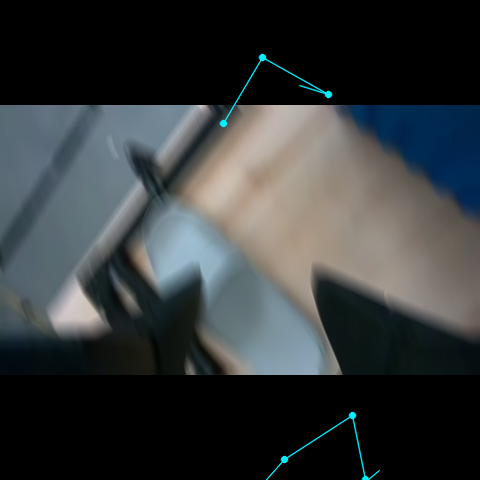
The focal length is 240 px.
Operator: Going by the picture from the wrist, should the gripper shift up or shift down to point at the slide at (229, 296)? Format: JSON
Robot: {"estimate": "down"}
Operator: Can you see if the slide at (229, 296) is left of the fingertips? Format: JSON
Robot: {"estimate": true}
